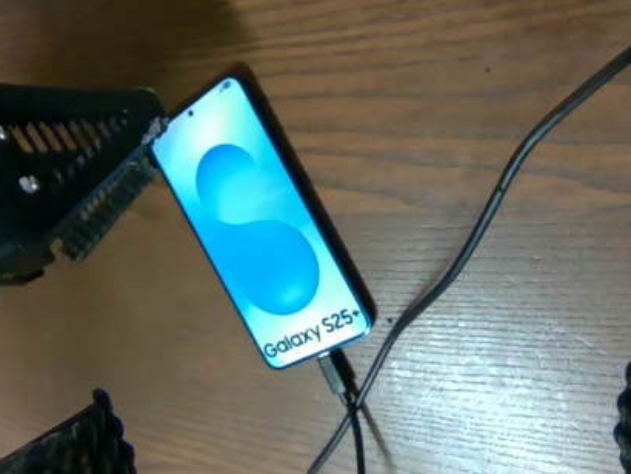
approx. length of the phone (inches)	6.2
viewer distance to the phone (inches)	10.8
